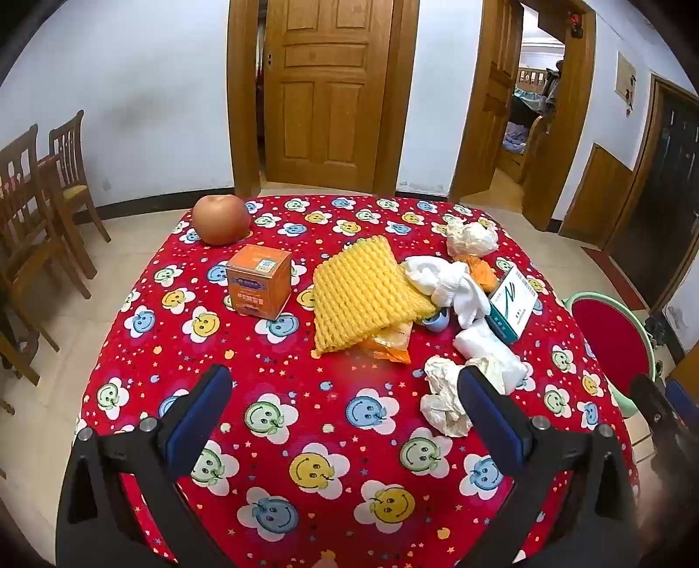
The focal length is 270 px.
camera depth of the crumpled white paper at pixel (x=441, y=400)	6.1 inches
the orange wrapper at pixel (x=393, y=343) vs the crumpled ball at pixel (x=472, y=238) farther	the crumpled ball
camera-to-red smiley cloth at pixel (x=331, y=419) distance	6.9 inches
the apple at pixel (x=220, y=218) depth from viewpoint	11.4 inches
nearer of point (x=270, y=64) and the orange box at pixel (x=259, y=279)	the orange box at pixel (x=259, y=279)
